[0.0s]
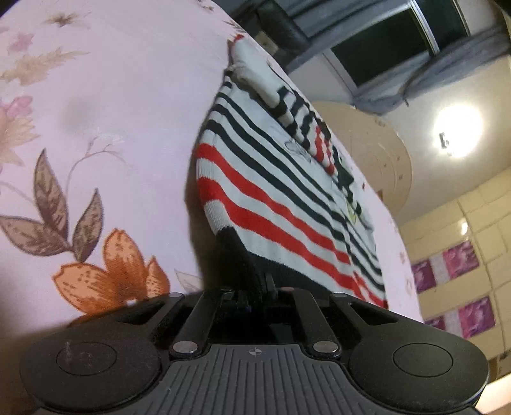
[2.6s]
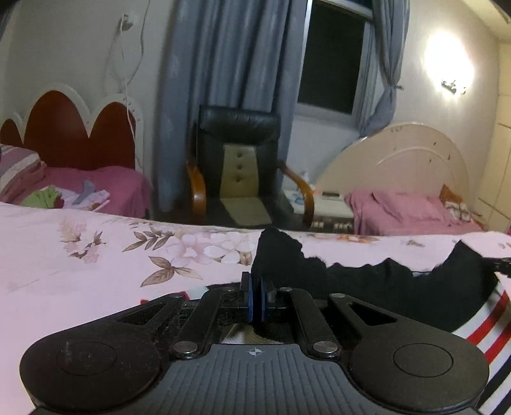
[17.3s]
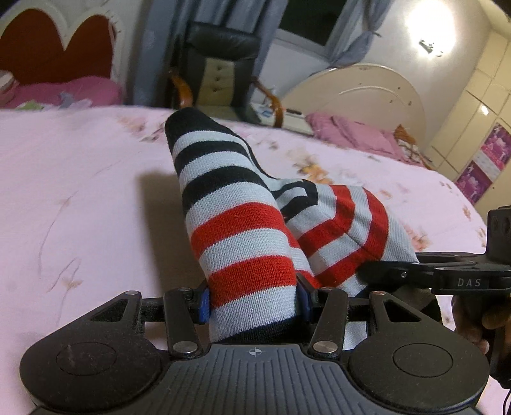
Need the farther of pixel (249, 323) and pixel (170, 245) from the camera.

pixel (170, 245)

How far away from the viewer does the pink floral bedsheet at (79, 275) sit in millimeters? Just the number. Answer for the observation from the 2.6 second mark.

203

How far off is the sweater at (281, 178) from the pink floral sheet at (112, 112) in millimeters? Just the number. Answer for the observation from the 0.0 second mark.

172

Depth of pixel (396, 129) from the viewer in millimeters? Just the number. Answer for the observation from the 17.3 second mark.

1870

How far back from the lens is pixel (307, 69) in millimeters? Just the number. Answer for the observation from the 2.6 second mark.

1254

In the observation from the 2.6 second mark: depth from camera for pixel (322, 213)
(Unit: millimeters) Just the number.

1345

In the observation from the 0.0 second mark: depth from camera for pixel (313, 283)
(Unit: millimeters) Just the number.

210

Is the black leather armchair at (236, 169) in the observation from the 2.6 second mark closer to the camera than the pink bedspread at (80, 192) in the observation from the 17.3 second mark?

No

